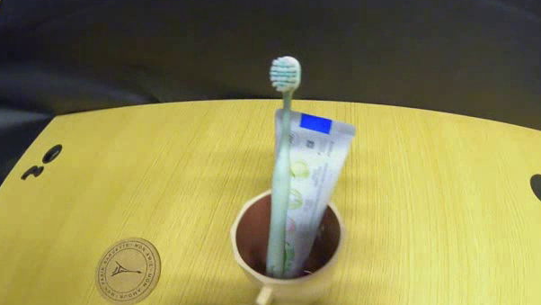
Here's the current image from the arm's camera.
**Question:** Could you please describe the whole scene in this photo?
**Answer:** A cup with a brownish interior stands on a yellow wood-grain desktop, holding a pale green toothbrush and a mostly white tube with a blue patch. A round brown design with lettering around its rim is on the desktop to the left, and there are dark marks near the table's sides. The background behind the table is dark.

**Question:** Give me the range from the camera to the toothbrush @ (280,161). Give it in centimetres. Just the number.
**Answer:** 19.4

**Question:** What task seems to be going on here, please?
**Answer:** Possibly putting toiletries into a cup or taking them out

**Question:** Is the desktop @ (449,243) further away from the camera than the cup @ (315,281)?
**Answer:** Yep.

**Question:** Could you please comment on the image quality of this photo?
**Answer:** The photo is brightly lit on the table but somewhat soft and blurry, so small print is hard to read.

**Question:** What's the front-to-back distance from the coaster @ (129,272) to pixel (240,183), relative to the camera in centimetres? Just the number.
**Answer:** 8.0

